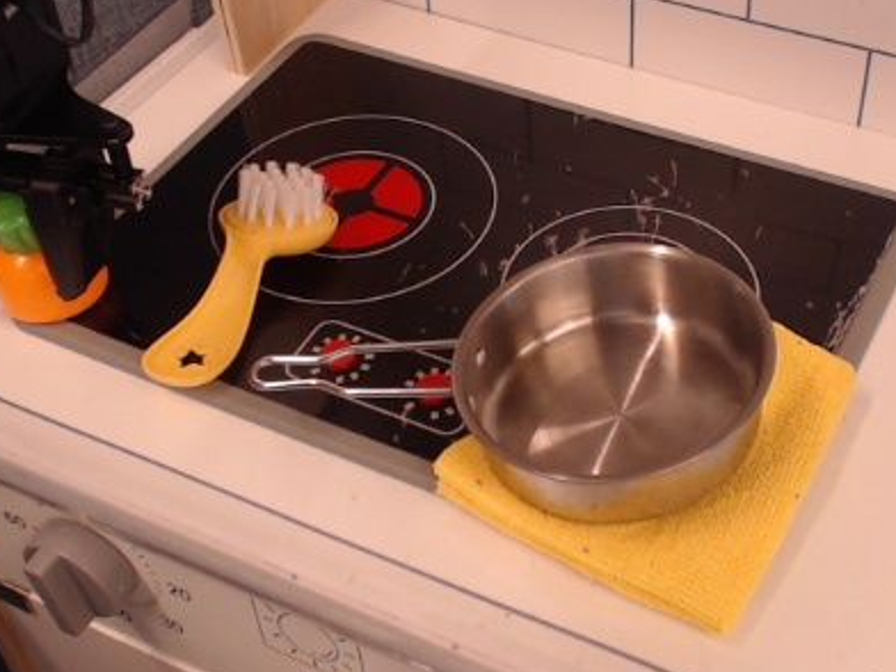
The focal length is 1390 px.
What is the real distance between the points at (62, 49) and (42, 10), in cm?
1.7
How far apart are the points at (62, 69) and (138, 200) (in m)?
0.05
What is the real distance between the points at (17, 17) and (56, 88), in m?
0.03
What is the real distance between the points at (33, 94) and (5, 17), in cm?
2.9
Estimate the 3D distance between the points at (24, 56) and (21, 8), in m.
0.01
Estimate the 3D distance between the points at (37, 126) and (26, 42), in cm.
2.8
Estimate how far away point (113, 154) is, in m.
0.43
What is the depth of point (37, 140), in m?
0.43
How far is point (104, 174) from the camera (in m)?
0.44
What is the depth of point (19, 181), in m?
0.45
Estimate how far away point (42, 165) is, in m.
0.45
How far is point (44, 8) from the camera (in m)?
0.44
